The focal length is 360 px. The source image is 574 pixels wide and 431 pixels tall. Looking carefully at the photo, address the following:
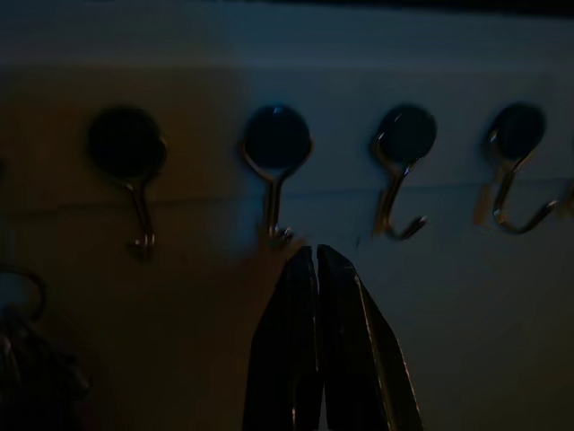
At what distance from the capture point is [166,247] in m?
0.109

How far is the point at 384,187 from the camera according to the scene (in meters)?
0.124

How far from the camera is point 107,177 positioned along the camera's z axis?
0.306 ft

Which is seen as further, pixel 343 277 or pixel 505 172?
pixel 505 172

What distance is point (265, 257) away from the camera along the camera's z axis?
120mm

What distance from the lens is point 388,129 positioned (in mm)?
113

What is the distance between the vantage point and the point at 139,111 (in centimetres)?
9.1

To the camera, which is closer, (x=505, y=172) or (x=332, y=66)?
(x=332, y=66)

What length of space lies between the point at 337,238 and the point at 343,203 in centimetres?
1.3

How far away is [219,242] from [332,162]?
0.145 feet

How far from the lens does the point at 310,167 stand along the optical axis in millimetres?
114

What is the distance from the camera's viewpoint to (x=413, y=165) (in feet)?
0.406

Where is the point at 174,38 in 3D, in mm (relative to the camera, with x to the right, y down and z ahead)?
(-28, -45, 90)

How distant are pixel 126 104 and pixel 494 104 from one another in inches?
4.66

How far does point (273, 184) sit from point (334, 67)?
3.8cm

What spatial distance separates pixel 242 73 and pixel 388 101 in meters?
0.046

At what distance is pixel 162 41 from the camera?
0.089 m

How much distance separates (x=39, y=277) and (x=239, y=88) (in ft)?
0.249

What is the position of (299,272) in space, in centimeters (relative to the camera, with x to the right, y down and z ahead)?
(0.3, 1.4, 9.0)

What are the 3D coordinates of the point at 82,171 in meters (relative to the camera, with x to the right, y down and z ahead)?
(-0.054, -0.012, 0.094)

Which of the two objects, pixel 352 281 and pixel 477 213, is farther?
pixel 477 213
